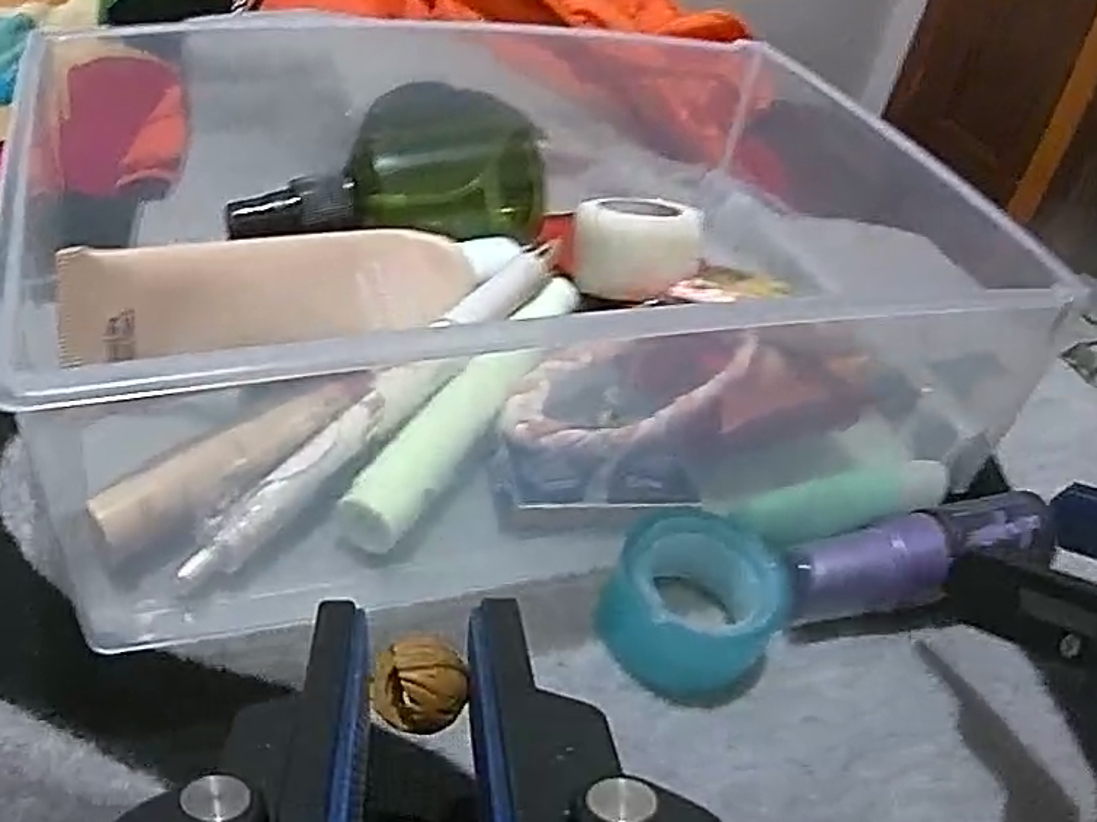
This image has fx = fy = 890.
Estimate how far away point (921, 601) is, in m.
0.189
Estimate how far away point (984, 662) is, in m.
0.187
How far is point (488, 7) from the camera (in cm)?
53.2
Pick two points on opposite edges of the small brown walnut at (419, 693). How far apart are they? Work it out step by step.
Real span ≈ 1.5 cm
Opposite edges: (419, 633), (419, 737)
Apparent span = 737 − 633 = 104 px
